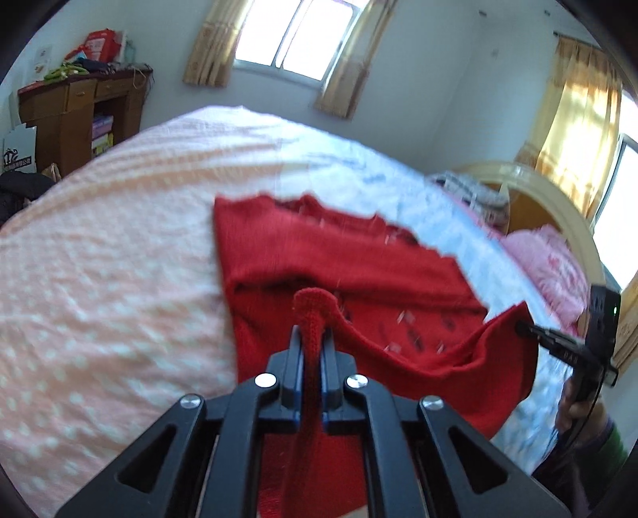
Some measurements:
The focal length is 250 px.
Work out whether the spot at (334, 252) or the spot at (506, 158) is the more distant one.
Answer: Farther: the spot at (506, 158)
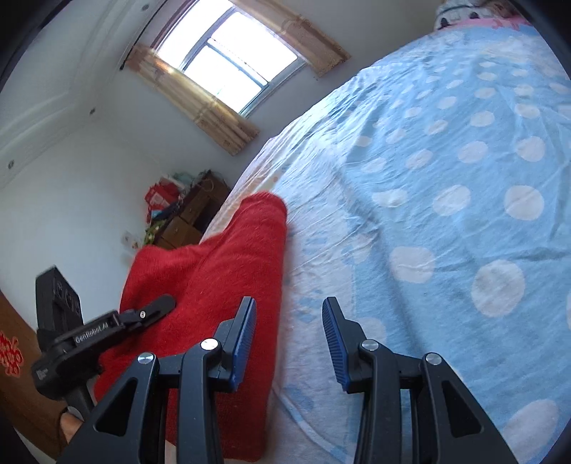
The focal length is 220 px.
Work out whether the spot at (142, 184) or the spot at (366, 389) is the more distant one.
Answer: Farther: the spot at (142, 184)
